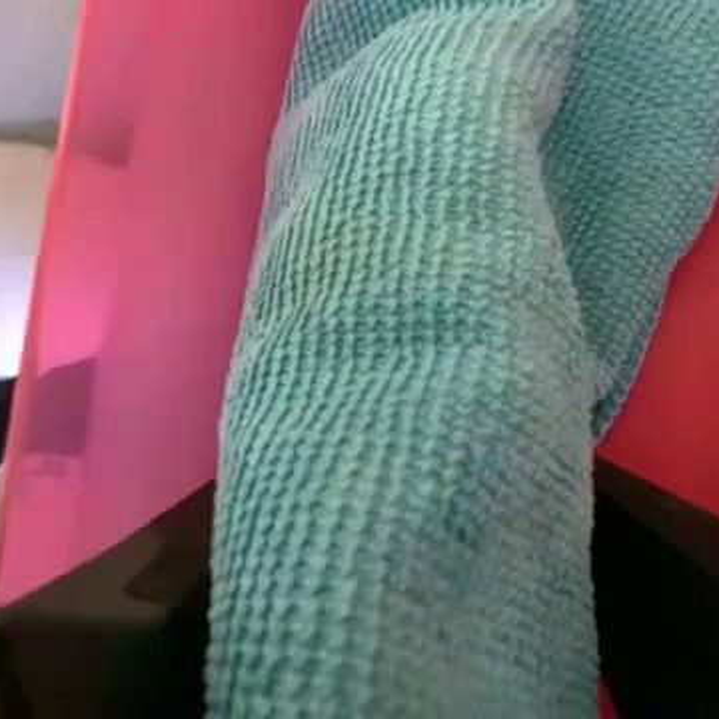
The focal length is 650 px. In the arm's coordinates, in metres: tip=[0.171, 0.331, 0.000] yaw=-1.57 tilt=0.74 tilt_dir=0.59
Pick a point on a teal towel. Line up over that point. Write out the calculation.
Teal towel: at (432, 300)
Going straight down, the gripper lands at: (435, 470)
Gap right in the picture ≈ 0.018 m
Gap up in the picture ≈ 0.014 m
Picture right, in the arm's axes = (cos(yaw), sin(yaw)) = (cos(-1.57), sin(-1.57)) = (0.001, -1.000)
Picture up, in the arm's axes = (-sin(yaw), cos(yaw)) = (1.000, 0.001)
Move = gap right × picture right + gap up × picture up = 0.018 × (0.001, -1.000) + 0.014 × (1.000, 0.001) = (0.014, -0.018) m
Target = tip + move = (0.171, 0.331) + (0.014, -0.018) = (0.185, 0.313) m
Distance to move = √(0.014² + (-0.018)²) = 0.023 m
Already lined up (within 0.02 m)? 0.023 ≥ 0.02, so no
